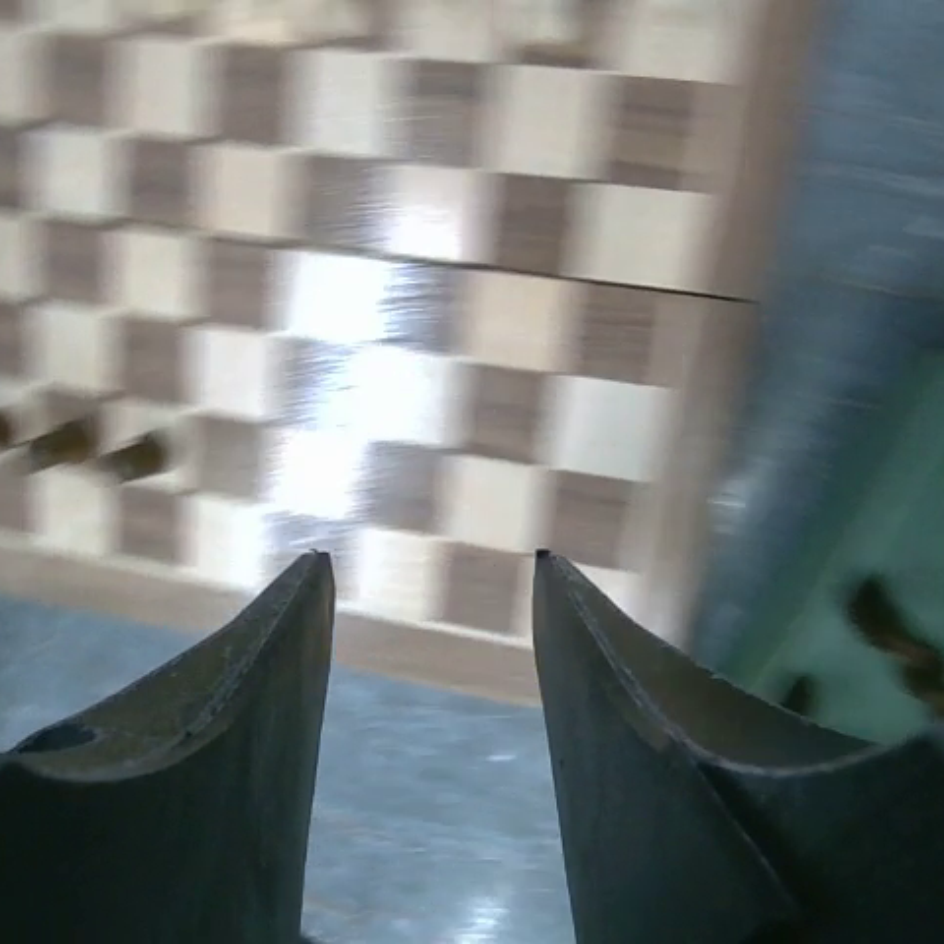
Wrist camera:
So in this frame, is the gripper off to the left or the right of the board near 345,240?

right

Quick check: if the gripper pushes 11cm straight ahead, do the fingertips go beyond the board near 345,240? Return a boolean.

false

